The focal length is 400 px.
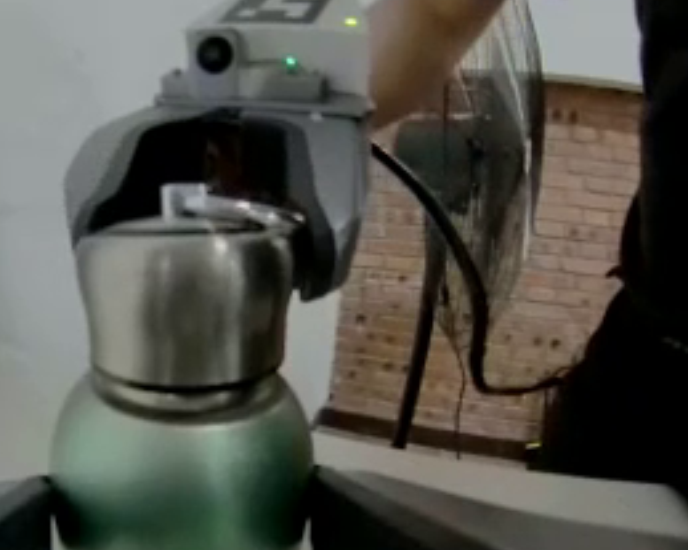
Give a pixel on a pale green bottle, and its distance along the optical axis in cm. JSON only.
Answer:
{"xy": [179, 527], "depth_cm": 8.1}

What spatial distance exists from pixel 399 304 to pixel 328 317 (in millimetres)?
293

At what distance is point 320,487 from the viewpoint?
0.109m

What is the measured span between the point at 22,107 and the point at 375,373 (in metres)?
1.550

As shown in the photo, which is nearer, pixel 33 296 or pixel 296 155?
pixel 296 155

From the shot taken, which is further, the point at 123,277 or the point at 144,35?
the point at 144,35

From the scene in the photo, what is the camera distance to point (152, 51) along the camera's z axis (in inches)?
21.61

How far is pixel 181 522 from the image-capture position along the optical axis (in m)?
0.081

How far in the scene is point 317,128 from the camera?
0.503 feet

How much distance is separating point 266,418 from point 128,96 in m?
0.574

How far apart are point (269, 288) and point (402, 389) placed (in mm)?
1669

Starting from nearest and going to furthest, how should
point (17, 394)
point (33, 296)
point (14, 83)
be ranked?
point (17, 394), point (14, 83), point (33, 296)

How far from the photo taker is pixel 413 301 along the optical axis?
1652 mm

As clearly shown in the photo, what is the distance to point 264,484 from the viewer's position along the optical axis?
0.094 meters

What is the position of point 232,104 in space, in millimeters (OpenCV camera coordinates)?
(-45, -76, 166)

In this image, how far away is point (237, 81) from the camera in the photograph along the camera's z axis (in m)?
0.171

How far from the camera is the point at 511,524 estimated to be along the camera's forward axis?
88 mm

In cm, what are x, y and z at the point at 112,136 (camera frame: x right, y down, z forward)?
(-8.3, -5.5, 12.9)
